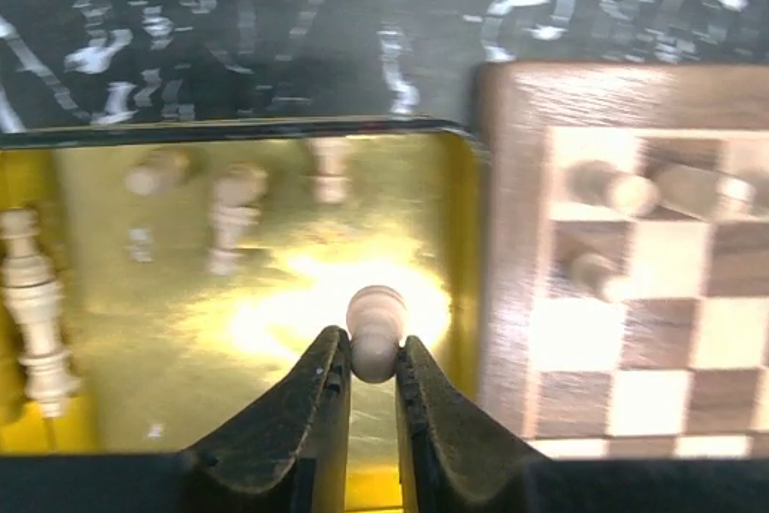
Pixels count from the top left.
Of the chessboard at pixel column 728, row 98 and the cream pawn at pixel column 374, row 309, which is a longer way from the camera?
chessboard

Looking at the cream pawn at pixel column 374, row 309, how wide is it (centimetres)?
1.3

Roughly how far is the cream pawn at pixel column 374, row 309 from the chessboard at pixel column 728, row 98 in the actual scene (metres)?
0.159

